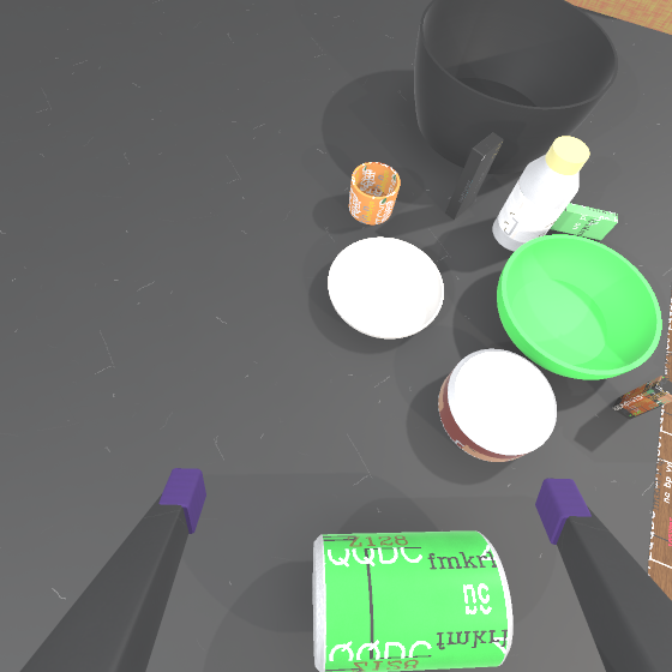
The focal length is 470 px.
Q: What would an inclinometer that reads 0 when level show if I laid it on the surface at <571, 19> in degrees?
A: 88
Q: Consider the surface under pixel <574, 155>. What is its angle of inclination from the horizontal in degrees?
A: 0
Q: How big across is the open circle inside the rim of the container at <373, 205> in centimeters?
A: 4.1
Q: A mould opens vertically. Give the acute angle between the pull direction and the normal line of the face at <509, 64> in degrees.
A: 73
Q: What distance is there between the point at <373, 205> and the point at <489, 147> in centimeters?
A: 11.0
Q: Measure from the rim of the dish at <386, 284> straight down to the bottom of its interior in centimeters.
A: 1.3
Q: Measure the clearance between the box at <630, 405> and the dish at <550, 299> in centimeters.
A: 1.4
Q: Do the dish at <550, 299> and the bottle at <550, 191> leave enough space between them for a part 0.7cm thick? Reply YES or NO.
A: YES
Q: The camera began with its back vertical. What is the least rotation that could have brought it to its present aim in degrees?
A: 64
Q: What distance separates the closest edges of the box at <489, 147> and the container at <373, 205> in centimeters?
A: 5.3
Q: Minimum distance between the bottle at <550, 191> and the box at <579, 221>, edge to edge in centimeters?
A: 1.3
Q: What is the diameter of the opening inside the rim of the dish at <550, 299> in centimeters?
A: 12.8
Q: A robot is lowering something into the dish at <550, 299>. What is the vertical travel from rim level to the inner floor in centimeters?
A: 3.7
